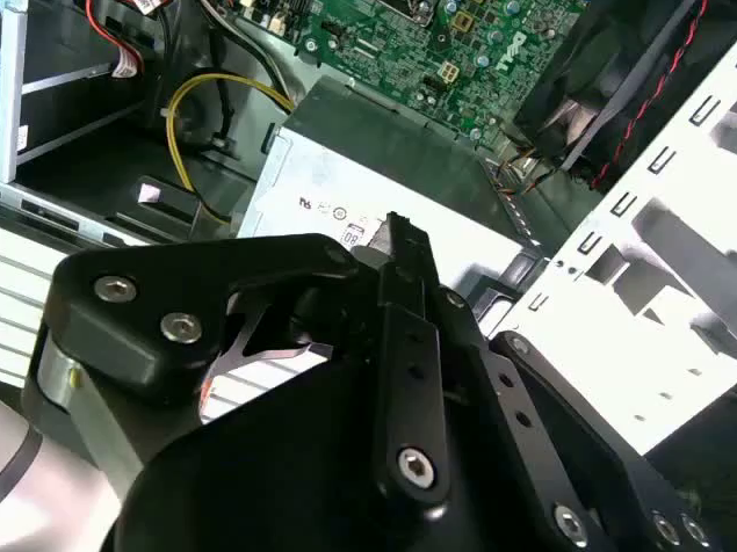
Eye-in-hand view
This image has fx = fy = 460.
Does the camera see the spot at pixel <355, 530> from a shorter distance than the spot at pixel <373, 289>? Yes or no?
yes

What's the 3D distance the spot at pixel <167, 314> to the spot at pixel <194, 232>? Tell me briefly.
Roughly 6.6 inches in a straight line.

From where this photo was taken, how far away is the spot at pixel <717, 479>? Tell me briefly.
The depth is 72.3 inches.

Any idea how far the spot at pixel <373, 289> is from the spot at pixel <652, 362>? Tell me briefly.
That's roughly 18.2 inches.

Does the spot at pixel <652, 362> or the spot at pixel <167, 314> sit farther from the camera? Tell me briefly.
It would be the spot at pixel <652, 362>.

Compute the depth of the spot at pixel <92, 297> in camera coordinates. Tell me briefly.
It's about 2.9 inches away.

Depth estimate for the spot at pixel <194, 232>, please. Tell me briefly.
Its depth is about 9.2 inches.

